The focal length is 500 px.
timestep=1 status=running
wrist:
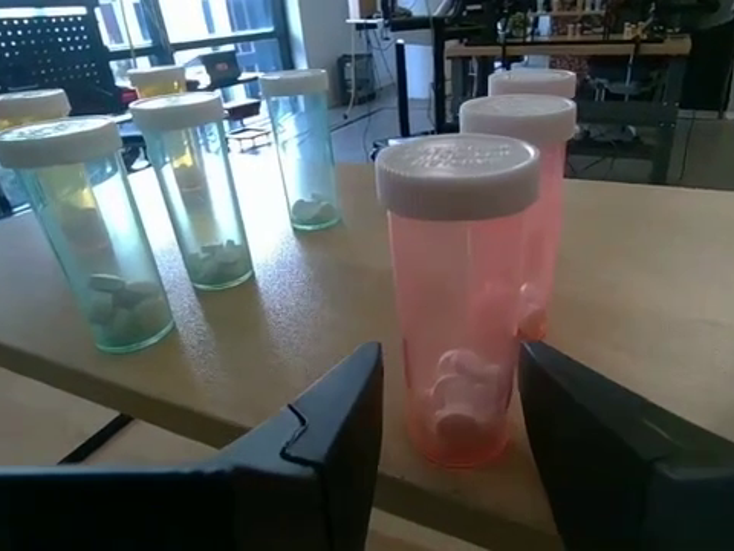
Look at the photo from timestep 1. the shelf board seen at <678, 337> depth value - 12.7cm
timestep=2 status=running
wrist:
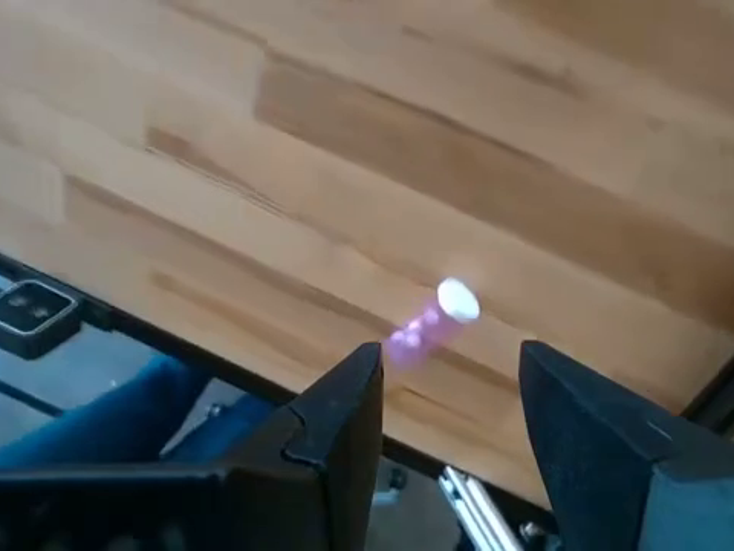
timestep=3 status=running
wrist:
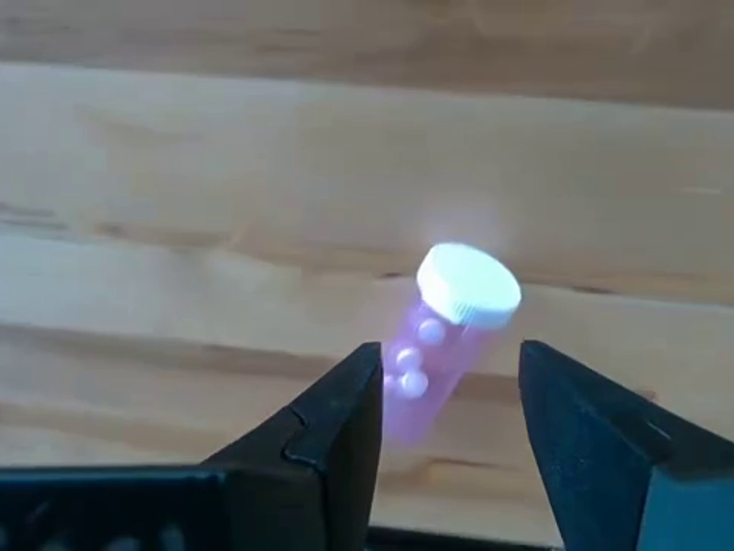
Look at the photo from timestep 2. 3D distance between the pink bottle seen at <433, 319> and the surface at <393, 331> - 3.0cm
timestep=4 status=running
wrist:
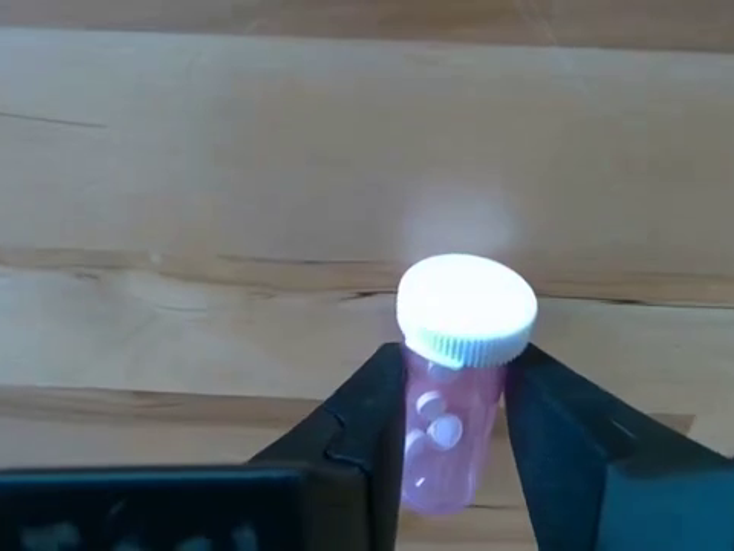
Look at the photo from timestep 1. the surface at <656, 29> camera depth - 251.8cm
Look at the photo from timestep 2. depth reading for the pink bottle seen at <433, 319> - 31.5cm
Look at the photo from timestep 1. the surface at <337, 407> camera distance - 7.3cm
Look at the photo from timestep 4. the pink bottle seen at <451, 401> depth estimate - 9.5cm
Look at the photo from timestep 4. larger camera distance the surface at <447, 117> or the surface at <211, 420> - the surface at <211, 420>
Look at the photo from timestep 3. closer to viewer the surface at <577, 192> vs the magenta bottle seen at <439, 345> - the surface at <577, 192>
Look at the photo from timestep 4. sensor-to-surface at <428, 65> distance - 8.7cm
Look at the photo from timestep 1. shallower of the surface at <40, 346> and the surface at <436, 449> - the surface at <436, 449>
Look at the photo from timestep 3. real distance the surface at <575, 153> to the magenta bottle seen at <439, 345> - 6.7cm
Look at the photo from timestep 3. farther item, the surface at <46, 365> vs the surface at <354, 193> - the surface at <46, 365>
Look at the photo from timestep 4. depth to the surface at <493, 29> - 8.3cm
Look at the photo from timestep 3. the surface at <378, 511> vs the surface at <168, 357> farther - the surface at <378, 511>
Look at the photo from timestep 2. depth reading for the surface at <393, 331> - 32.9cm
